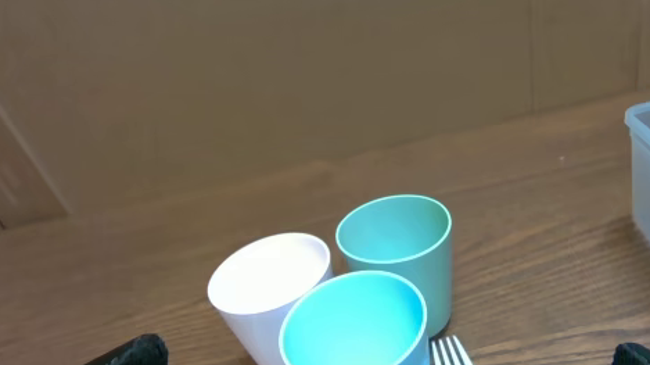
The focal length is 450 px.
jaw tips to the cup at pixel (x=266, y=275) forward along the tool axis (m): 0.18
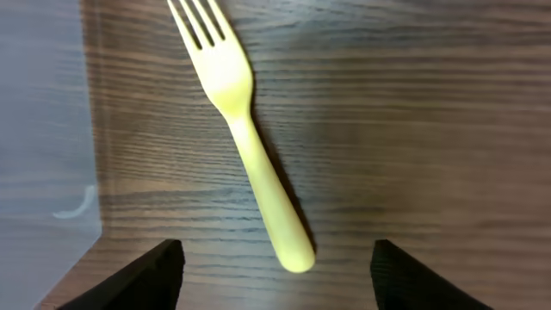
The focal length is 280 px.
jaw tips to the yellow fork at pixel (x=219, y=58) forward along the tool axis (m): 0.07
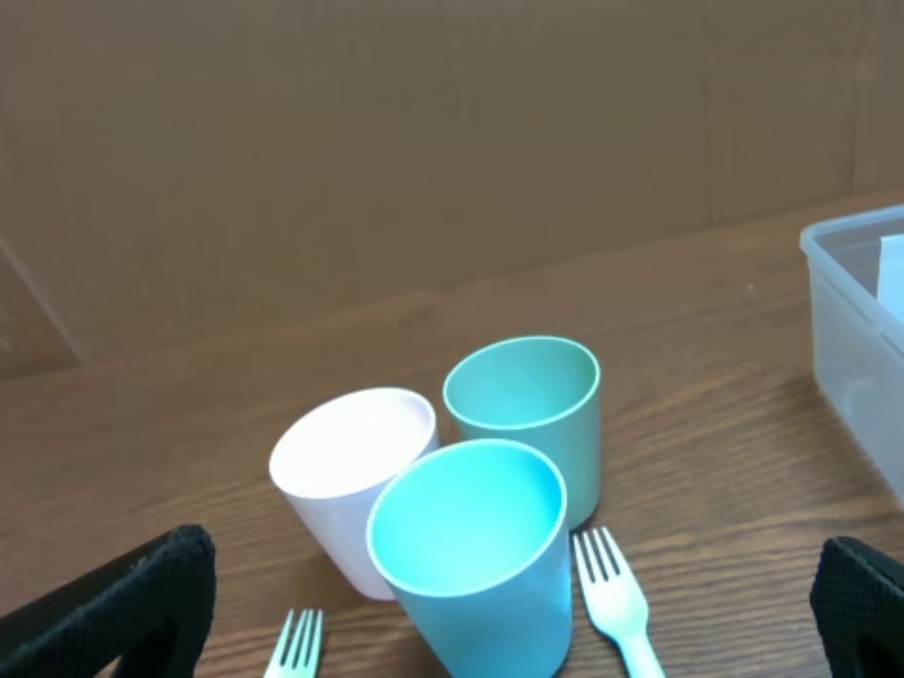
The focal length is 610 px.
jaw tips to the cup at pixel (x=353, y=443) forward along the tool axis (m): 0.18
